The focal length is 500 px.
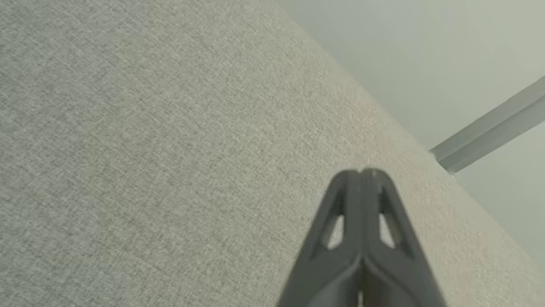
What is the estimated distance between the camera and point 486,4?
660mm

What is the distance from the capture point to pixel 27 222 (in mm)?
193

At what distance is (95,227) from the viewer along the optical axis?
0.207 m

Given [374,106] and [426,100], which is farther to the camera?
[426,100]

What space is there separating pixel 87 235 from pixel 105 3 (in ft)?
0.456

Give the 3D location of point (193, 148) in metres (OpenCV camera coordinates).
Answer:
(-0.039, -0.003, 0.261)

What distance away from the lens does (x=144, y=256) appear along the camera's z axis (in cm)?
21.2

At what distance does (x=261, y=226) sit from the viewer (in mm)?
260

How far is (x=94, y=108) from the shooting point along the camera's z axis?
0.238 m

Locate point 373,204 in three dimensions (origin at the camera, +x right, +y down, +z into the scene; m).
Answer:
(0.019, 0.009, 0.090)

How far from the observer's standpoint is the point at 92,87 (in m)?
0.243

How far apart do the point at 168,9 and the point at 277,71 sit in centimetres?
8.5

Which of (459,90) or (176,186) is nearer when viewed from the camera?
(176,186)

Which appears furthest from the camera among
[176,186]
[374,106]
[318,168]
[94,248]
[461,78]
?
[461,78]

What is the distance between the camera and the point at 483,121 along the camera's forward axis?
2.499ft

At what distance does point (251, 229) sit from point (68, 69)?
0.114 metres

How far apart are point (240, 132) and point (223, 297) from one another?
10.1cm

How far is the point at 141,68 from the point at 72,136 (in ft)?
0.205

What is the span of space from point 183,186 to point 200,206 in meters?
0.012

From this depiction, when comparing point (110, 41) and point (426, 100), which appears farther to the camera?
point (426, 100)

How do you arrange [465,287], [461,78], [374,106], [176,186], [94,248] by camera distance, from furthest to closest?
1. [461,78]
2. [374,106]
3. [465,287]
4. [176,186]
5. [94,248]

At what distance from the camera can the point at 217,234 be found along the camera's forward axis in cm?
24.0

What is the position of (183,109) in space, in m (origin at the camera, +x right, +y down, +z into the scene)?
(-0.046, -0.023, 0.272)
